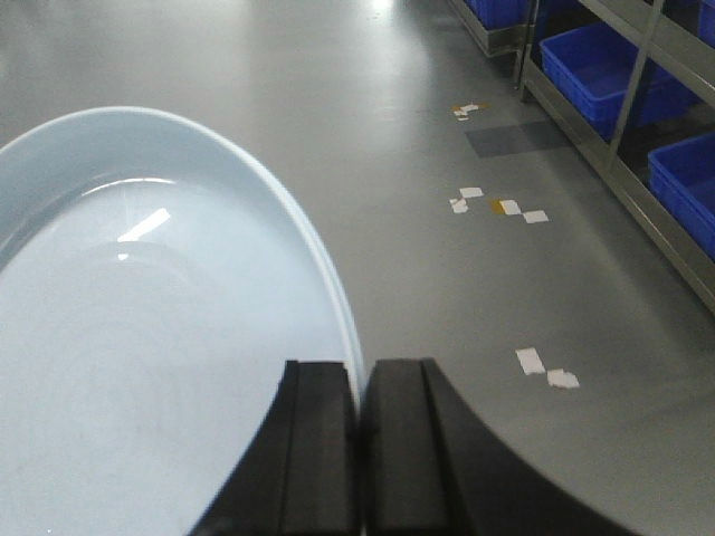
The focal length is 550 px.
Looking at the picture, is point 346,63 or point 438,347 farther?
point 346,63

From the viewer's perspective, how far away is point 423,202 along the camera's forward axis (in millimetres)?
1761

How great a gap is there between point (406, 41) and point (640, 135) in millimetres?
1340

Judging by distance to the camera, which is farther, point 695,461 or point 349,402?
point 695,461

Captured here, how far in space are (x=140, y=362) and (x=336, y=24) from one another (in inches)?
116.67

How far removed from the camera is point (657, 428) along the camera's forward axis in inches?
46.45

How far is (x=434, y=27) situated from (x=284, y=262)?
2.846m

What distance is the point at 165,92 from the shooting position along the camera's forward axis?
2.436 m

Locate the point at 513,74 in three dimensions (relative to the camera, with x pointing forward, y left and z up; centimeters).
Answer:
(232.5, -65.6, 73.8)

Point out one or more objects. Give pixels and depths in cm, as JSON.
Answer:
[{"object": "white plate", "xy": [146, 324], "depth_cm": 17.6}]

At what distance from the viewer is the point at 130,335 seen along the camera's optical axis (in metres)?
0.177

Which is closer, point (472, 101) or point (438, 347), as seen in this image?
point (438, 347)

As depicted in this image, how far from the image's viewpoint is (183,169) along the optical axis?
0.185 m

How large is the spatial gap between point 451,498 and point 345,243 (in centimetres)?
156.3

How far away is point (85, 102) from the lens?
2.411 m

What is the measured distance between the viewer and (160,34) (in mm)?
2930

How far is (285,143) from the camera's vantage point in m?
2.067

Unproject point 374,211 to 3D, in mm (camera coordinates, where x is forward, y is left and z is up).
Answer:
(1743, -57, 122)
